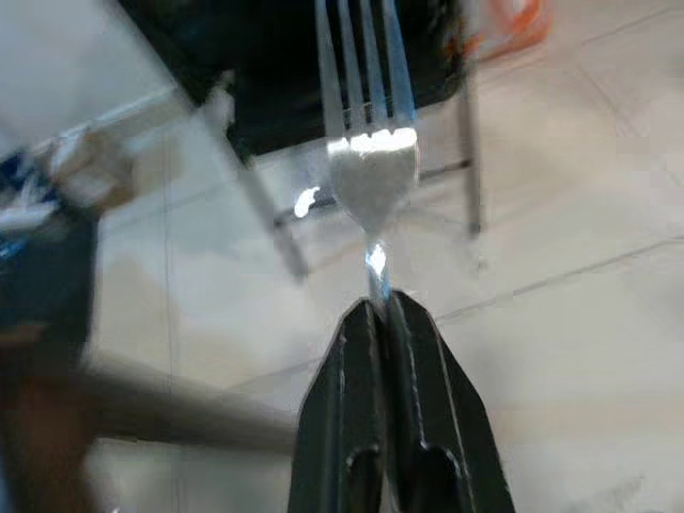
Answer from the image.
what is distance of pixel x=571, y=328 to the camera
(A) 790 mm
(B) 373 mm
(A) 790 mm
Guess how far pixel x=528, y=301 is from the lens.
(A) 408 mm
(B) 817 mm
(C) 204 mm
(B) 817 mm
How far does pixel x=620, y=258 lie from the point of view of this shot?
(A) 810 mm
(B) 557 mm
(A) 810 mm
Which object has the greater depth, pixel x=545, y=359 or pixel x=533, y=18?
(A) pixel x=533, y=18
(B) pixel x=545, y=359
(A) pixel x=533, y=18
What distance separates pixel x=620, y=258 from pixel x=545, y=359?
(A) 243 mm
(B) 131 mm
(A) 243 mm
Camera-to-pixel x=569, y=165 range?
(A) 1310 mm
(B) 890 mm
(B) 890 mm
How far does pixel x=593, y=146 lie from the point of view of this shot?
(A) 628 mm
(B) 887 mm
(B) 887 mm
